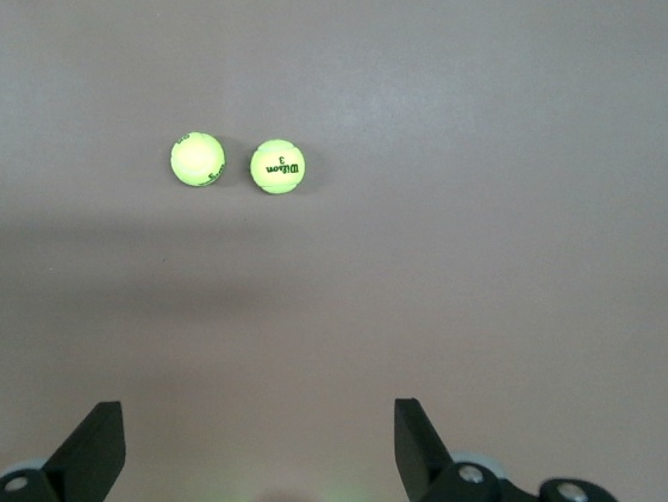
The tennis ball at [278, 166]: how wide? Report lengths in centimeters.
Somewhere near 6.6 cm.

